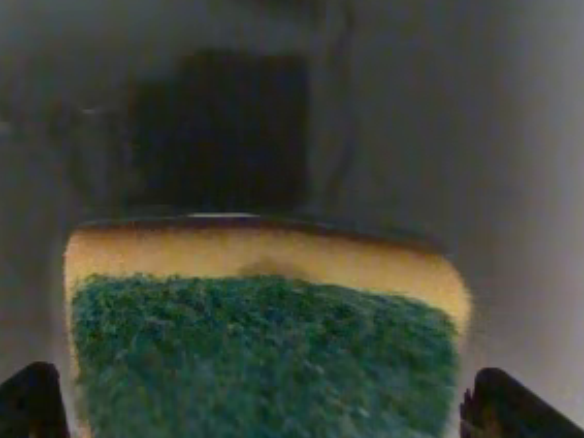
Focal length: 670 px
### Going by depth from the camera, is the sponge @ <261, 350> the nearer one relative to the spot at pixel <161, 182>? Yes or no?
yes

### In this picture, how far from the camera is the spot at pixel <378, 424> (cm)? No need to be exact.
Maybe 9 centimetres.

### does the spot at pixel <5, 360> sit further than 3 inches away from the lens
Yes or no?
yes

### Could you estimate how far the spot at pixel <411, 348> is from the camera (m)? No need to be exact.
0.09 metres from the camera.

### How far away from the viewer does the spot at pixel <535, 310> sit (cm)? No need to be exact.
That's 12 centimetres.

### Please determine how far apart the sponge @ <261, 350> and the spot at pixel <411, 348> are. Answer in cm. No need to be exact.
About 2 centimetres, straight-line.

